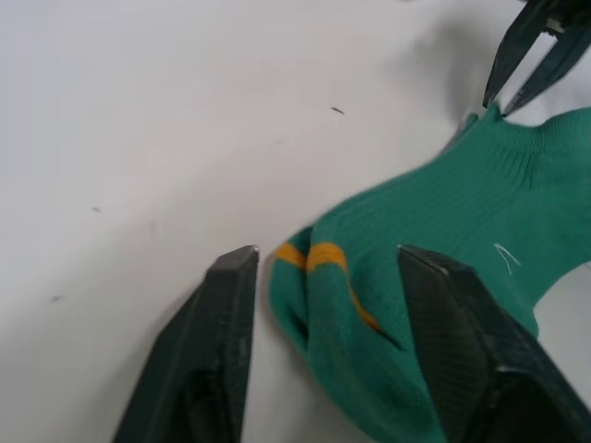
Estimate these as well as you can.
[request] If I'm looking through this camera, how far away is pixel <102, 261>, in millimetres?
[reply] The depth is 98 mm.
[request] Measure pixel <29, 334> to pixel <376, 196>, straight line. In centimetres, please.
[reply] I'd say 11.6 cm.
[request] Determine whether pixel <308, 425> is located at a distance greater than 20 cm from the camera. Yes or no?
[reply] No
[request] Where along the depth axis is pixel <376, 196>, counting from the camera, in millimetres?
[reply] 144 mm or so.
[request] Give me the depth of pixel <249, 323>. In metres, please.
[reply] That's 0.081 m.
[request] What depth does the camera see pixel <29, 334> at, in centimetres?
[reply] 8.3 cm.
